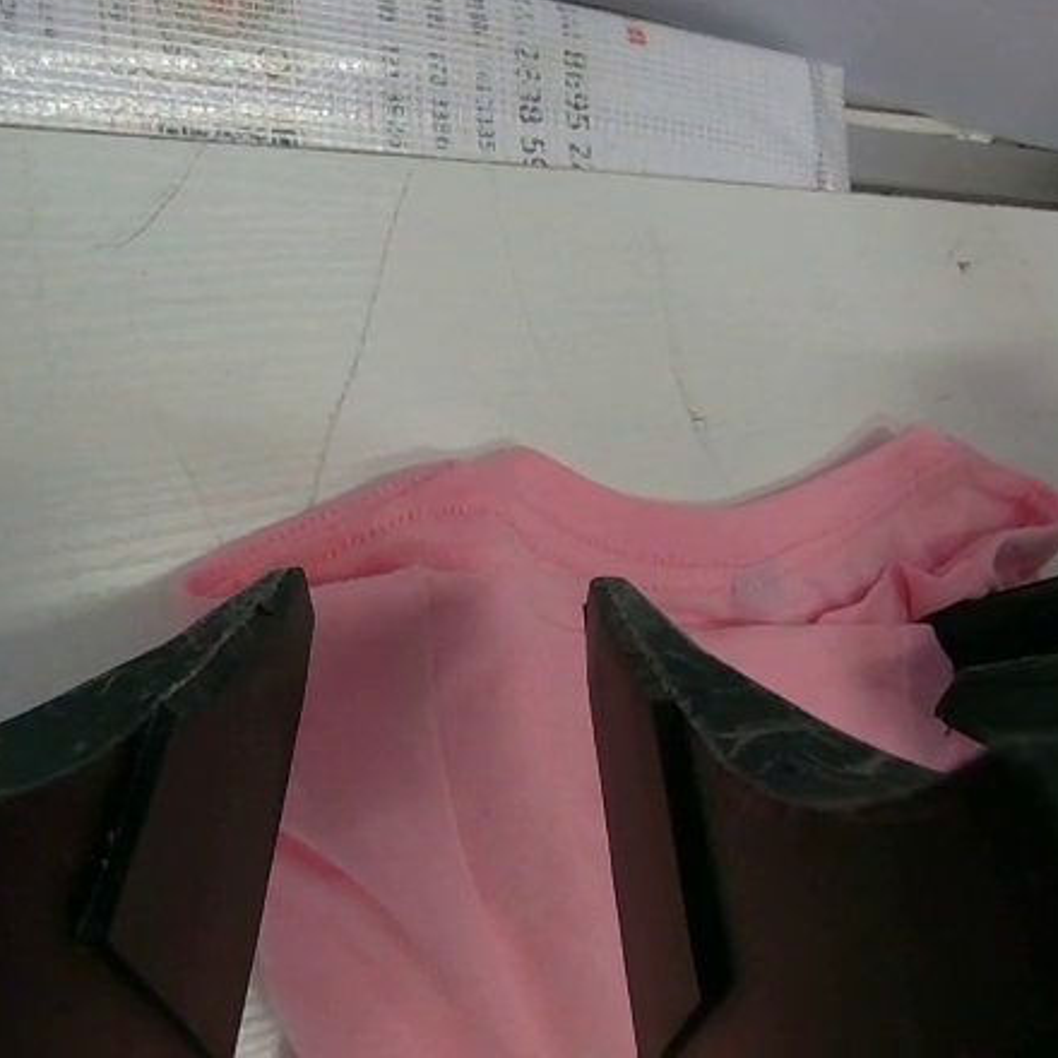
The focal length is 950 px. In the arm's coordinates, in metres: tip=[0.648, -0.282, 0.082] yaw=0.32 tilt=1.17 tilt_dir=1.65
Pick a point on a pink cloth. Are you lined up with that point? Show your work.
Pink cloth: pixel (438, 902)
Spot straight below the gripper: (350, 614)
Offset right in the picture ≈ 0.019 m
Offset up in the picture ≈ -0.054 m
Picture right, in the arm's axes = (cos(yaw), sin(yaw)) = (cos(0.32), sin(0.32)) = (0.949, 0.315)
Picture up, in the arm's axes = (-sin(yaw), cos(yaw)) = (-0.315, 0.949)
Move = offset right × picture right + offset up × picture up = 0.019 × (0.949, 0.315) + (-0.054) × (-0.315, 0.949) = (0.035, -0.045) m
New position = tip + move = (0.648, -0.282) + (0.035, -0.045) = (0.683, -0.327) m
Distance to move = √(0.035² + (-0.045)²) = 0.057 m
Lined up (within 0.02 m)? 0.057 ≥ 0.02, so no
